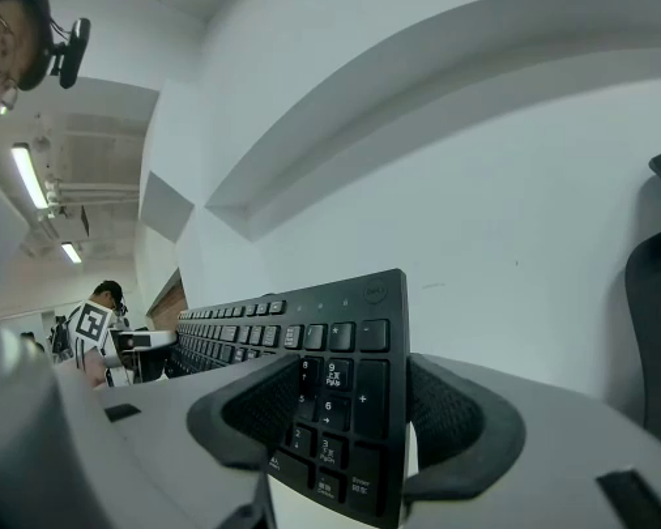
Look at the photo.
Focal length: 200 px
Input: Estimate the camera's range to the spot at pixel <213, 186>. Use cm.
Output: 57.8
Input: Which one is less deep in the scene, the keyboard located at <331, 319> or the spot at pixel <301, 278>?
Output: keyboard located at <331, 319>
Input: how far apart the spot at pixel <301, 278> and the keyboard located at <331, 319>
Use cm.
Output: 51.4
